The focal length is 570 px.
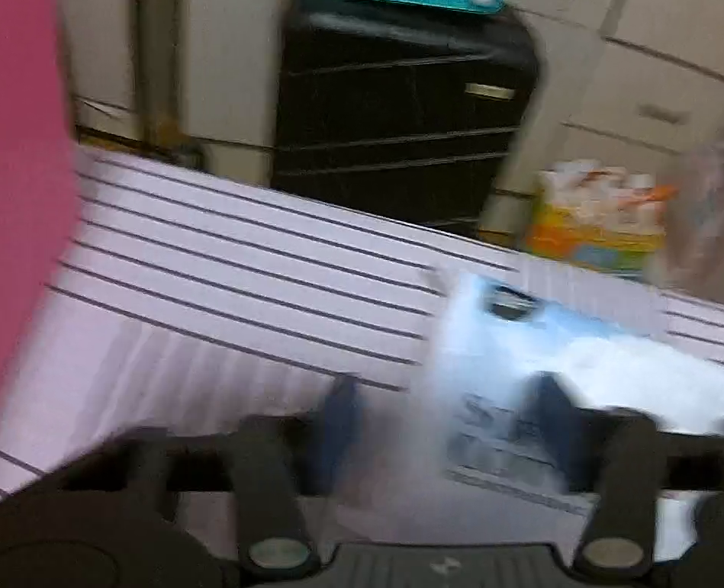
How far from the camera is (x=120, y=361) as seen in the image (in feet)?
0.55

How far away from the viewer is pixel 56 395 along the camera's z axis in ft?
0.51

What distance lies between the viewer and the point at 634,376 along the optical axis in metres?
0.17

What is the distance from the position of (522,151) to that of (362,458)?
96.6cm

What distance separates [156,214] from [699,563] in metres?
0.20

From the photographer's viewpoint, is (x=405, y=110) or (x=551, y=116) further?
(x=551, y=116)

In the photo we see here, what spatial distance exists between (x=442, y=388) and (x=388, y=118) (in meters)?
0.62

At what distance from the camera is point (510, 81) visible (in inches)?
26.72

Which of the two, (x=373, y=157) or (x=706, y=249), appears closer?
(x=373, y=157)

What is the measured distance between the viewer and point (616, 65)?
85.8cm

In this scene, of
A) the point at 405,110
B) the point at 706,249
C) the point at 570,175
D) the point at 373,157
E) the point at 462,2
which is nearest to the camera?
the point at 462,2

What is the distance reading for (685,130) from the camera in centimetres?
93.4

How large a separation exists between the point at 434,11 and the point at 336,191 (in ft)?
0.96

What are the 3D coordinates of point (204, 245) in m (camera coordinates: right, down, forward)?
(-0.058, -0.017, 0.202)

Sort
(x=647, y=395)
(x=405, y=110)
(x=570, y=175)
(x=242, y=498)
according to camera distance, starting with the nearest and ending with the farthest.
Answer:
(x=242, y=498), (x=647, y=395), (x=405, y=110), (x=570, y=175)

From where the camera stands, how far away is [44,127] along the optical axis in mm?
152

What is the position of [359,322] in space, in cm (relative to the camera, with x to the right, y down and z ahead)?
(-0.1, 0.9, 19.3)

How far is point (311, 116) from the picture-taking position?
28.79 inches

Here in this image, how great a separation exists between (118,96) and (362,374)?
1170 millimetres

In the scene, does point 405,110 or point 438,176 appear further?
point 438,176

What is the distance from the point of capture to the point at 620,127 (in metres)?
0.95

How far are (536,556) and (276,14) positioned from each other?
0.94 m

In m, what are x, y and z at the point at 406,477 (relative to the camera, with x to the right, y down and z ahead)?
(0.010, 0.047, 0.142)
